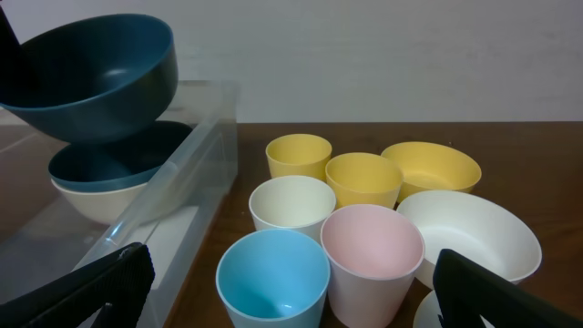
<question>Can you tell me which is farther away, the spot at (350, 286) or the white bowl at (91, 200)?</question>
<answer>The white bowl at (91, 200)</answer>
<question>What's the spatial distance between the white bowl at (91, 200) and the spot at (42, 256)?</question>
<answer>94 mm</answer>
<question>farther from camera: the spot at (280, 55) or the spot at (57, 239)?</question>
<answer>The spot at (280, 55)</answer>
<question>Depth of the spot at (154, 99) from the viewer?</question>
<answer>277 mm</answer>
